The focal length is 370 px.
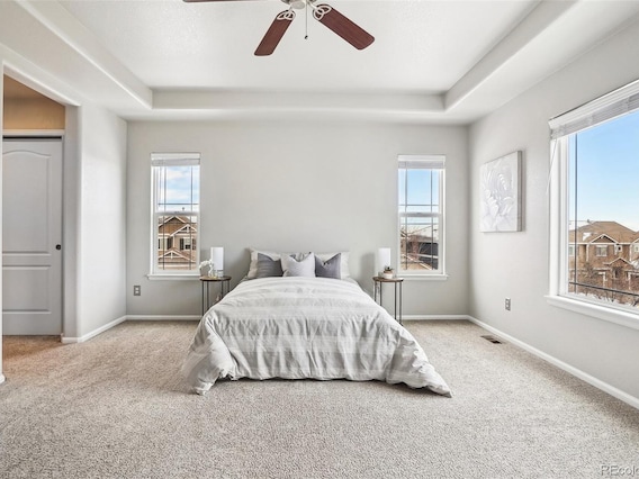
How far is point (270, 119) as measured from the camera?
467 centimetres

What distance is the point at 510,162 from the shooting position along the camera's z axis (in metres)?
3.88

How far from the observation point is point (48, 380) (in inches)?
108

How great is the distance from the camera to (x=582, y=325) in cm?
290

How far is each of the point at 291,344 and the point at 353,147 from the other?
2.94 metres

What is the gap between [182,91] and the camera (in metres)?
4.27

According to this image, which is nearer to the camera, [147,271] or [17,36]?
[17,36]

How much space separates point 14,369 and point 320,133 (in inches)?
156

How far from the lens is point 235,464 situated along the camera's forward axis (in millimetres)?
1750

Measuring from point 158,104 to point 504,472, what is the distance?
4.61 metres

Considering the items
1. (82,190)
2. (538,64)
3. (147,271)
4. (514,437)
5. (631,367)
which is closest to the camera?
(514,437)

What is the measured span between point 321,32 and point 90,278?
11.2 feet

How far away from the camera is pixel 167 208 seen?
4860 millimetres

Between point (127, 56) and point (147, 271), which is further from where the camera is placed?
point (147, 271)

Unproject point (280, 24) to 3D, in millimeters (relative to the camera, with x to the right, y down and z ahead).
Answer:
(-242, -1330, 2273)

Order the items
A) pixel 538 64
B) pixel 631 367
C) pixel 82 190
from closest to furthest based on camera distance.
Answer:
pixel 631 367 → pixel 538 64 → pixel 82 190

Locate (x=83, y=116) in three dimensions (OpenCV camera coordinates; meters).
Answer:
(-2.47, -1.29, 3.82)

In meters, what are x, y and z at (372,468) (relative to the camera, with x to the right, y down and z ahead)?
(0.25, 1.08, 1.74)

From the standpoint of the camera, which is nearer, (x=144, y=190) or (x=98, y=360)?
(x=98, y=360)

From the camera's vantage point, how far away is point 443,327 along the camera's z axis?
4.46 metres

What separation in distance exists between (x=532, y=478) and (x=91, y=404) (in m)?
2.53

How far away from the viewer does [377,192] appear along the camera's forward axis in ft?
16.0

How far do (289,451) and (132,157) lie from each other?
14.0 ft
